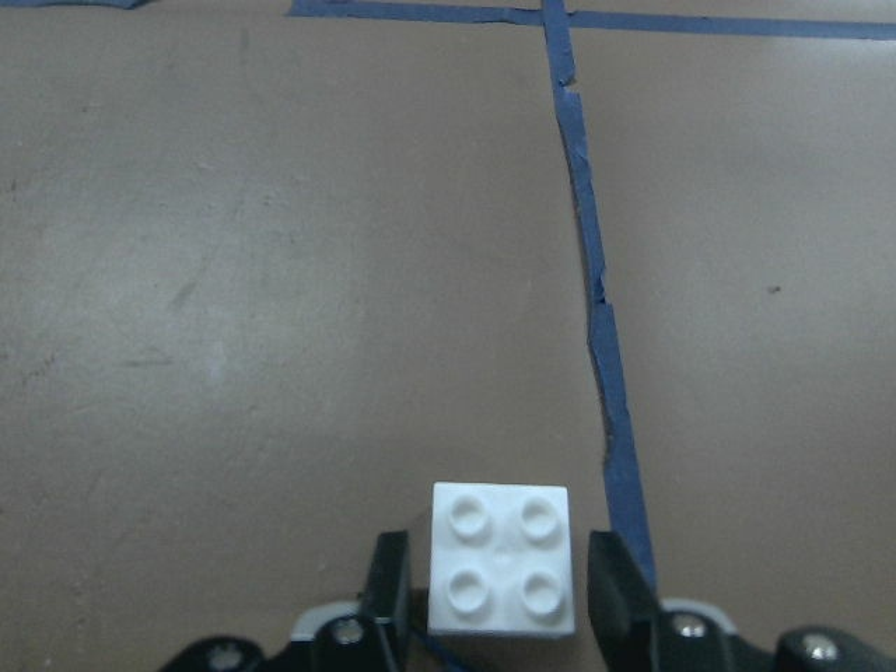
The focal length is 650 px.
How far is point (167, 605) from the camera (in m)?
0.157
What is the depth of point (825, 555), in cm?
17.3
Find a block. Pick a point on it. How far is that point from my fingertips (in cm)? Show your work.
Where the fingertips would meet: at (498, 570), depth ≈ 16.0 cm
Block: at (501, 556), depth ≈ 14.7 cm
Ahead = object depth - fingertip depth = 14.7 - 16.0 = -1.3 cm
Right of the fingertips ≈ 0.0 cm
Down from the fingertips ≈ -0.8 cm
Total distance = √(ahead² + right² + down²) = √((-1.3)² + 0.0² + (-0.8)²) = 1.5 cm
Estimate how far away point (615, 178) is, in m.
0.227
